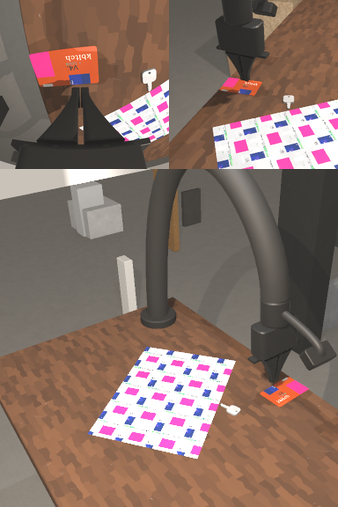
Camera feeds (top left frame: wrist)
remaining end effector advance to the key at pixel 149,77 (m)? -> 0.023 m
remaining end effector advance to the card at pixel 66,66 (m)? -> 0.030 m
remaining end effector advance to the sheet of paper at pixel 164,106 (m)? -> 0.021 m
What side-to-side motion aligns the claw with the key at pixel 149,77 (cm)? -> 9.9 cm right
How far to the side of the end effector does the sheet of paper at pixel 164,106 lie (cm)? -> 16.2 cm right
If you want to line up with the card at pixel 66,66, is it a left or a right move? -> left
